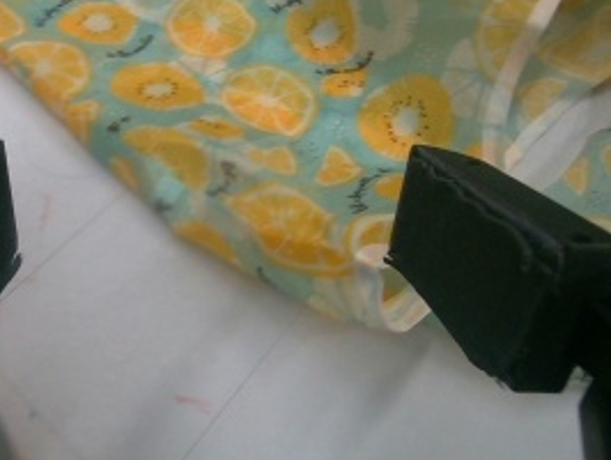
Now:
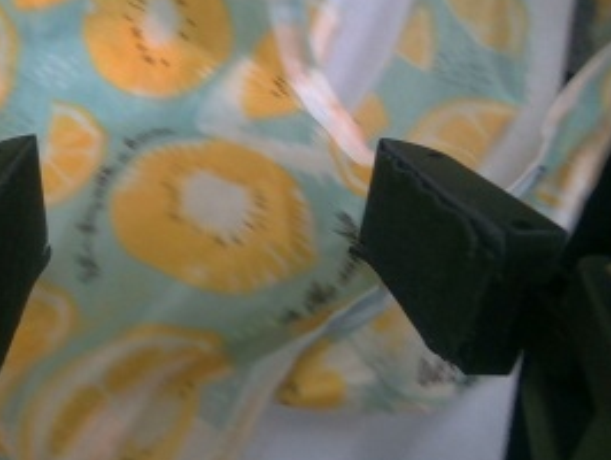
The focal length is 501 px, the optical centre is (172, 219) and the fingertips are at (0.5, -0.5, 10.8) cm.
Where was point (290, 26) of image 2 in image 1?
[494, 141]
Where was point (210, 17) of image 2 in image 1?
[441, 126]
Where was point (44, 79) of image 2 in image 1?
[328, 130]
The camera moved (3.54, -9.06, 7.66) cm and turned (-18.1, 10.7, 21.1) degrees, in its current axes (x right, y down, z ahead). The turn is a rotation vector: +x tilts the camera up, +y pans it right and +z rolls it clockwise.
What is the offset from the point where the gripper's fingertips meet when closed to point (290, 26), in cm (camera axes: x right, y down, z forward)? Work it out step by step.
Match in image 1: (494, 141)
Lens distortion: small
With the camera's turn undone = (494, 141) rotated by (18.1, -10.7, -21.1) degrees = (330, -121)
Disparity in y = -121 − 26 = -147 px
Pixels from centre = -121 − 219 = -340 px
Depth = (focal length × move down − pixels from centre × move ahead) ÷ disparity = (501 × (-9.06) − (-340) × 7.66) ÷ (-147) = (-4539.06 − (-2604.4)) ÷ (-147) = -1934.66 ÷ (-147) = 13.2 cm
Right of the camera = (x − centre x) × depth ÷ focal length = (290 − 172) × 13.2 ÷ 501 = 3.1 cm
Down from the camera = (y − centre y) × depth ÷ focal length = (26 − 219) × 13.2 ÷ 501 = -5.1 cm
Offset = (right, down, depth) − fingertips = (3.1, -5.1, 13.2) − (0.5, -0.5, 10.8) = (2.6, -4.6, 2.4) cm
Between the fingers? no
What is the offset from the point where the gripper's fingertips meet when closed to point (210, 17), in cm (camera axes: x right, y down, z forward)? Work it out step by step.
Match in image 1: (441, 126)
Lens distortion: small
With the camera's turn undone = (441, 126) rotated by (18.1, -10.7, -21.1) degrees = (277, -121)
Disparity in y = -121 − 17 = -138 px
Pixels from centre = -121 − 219 = -340 px
Depth = (focal length × move down − pixels from centre × move ahead) ÷ disparity = (501 × (-9.06) − (-340) × 7.66) ÷ (-138) = (-4539.06 − (-2604.4)) ÷ (-138) = -1934.66 ÷ (-138) = 14.0 cm
Right of the camera = (x − centre x) × depth ÷ focal length = (210 − 172) × 14.0 ÷ 501 = 1.1 cm
Down from the camera = (y − centre y) × depth ÷ focal length = (17 − 219) × 14.0 ÷ 501 = -5.6 cm
Offset = (right, down, depth) − fingertips = (1.1, -5.6, 14.0) − (0.5, -0.5, 10.8) = (0.6, -5.1, 3.2) cm
Between the fingers? no
